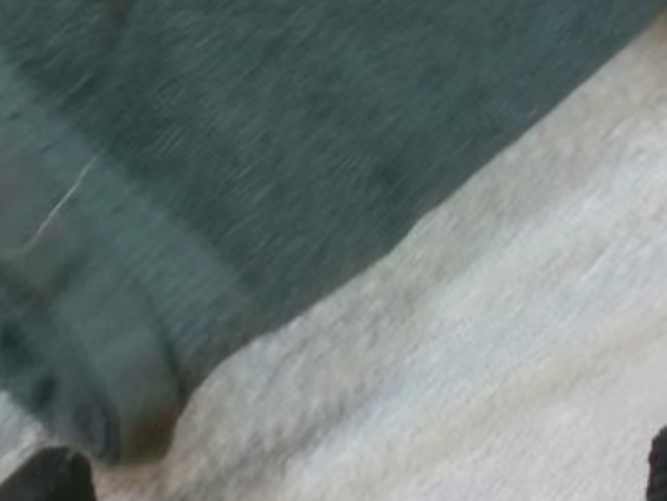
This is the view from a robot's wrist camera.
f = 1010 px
Query: depth from camera for point (571, 337)
In mm, please. Number only.
Result: 319
Query: depth from camera for point (242, 45)
In mm, please. Number only.
Result: 293
Query: depth from camera for point (318, 67)
In mm, please. Number only.
Result: 301
Query: depth from camera for point (67, 117)
In mm, please. Number only.
Result: 273
Query: depth from camera for point (258, 278)
In mm, please. Number only.
Result: 285
Query: depth from camera for point (162, 183)
In mm, please. Number only.
Result: 279
Query: I want to know how far point (586, 298) is from the camera. In mm, please. Number only.
Result: 324
